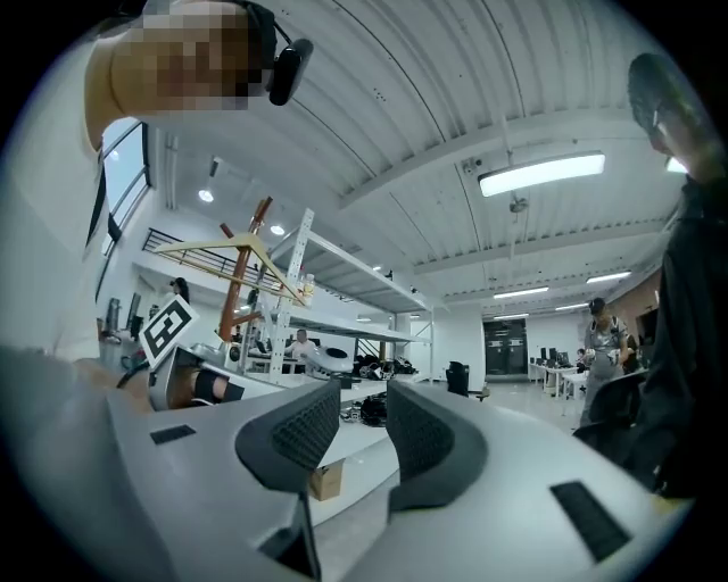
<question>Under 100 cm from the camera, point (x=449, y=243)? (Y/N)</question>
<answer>N.</answer>
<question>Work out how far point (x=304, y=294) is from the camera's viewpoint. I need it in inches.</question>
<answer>31.0 in.</answer>
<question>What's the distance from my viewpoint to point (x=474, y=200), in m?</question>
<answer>1.567 m.</answer>
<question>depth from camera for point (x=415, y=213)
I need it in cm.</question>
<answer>190.4 cm.</answer>
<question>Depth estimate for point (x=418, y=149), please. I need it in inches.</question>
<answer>46.1 in.</answer>
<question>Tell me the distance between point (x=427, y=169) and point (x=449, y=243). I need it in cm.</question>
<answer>145.0 cm.</answer>
